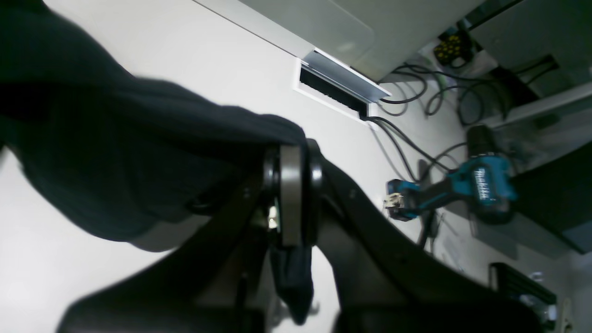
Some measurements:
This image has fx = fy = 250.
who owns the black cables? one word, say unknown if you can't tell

Unknown

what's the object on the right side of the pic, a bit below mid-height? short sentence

It's a cordless power drill.

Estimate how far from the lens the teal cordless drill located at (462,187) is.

It's roughly 462 mm from the lens.

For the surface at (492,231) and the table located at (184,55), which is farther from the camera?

The surface at (492,231) lies farther out.

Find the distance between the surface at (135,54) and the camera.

About 382 mm.

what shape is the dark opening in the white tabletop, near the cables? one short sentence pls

It's a long, narrow rectangle.

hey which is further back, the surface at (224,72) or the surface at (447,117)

The surface at (447,117) is further away.

